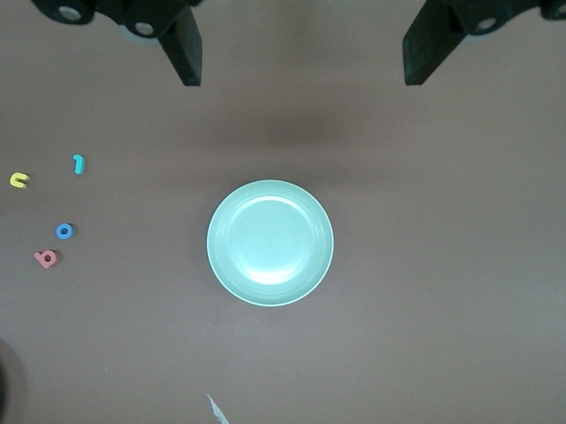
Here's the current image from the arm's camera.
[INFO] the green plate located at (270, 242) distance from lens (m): 0.554
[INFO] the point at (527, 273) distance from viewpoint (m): 0.562
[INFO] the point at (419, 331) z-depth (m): 0.542
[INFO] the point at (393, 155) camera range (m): 0.588
